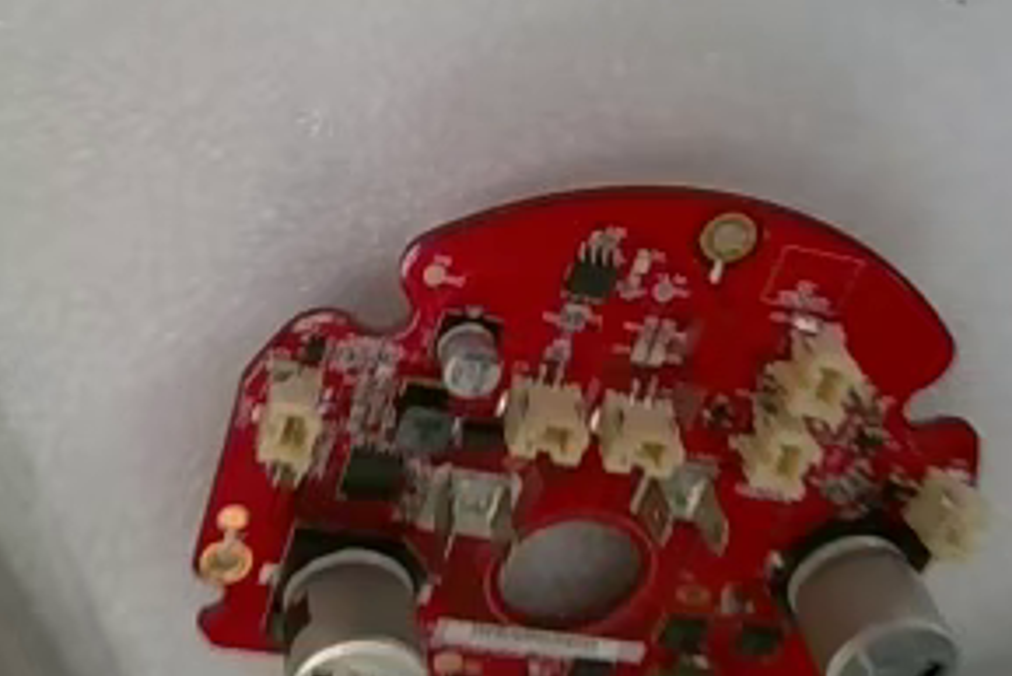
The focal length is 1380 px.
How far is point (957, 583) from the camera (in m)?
0.184
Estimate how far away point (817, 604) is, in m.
0.163
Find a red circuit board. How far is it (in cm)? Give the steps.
Location: (712, 313)
Opposite edges: (199, 573), (922, 389)
Span in the image = sqrt((922 - 199)^2 + (573 - 389)^2) = 746 px
Real span: about 8.6 cm
Depth = focal length * real span / span in the image = 1380 * 8.6 / 746 = 15.9 cm
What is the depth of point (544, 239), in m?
0.142
